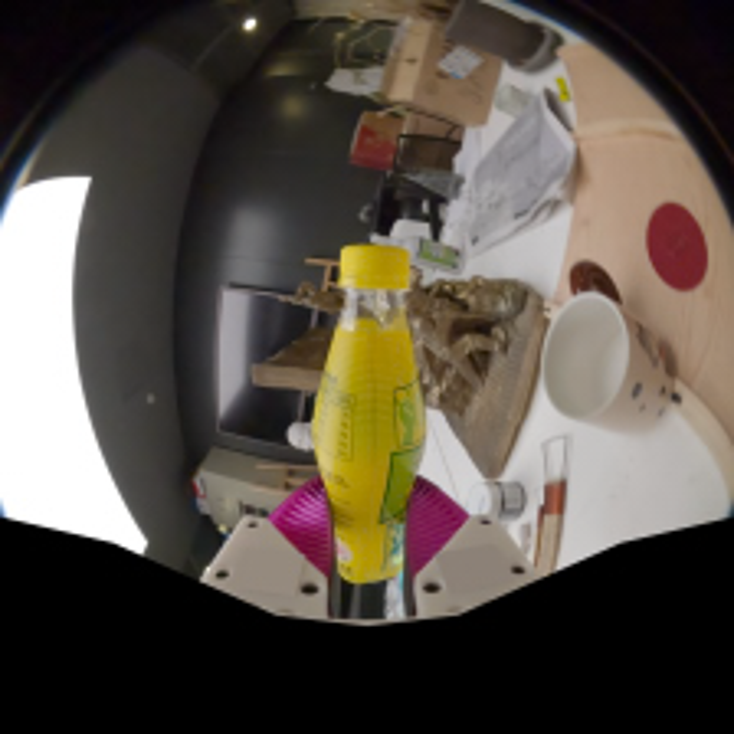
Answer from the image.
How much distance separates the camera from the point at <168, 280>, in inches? 83.3
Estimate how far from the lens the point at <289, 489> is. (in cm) 259.1
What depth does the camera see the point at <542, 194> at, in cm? 30.4
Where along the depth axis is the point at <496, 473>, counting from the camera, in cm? 35.5
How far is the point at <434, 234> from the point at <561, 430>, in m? 1.409
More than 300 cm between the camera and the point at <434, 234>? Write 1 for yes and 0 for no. 0
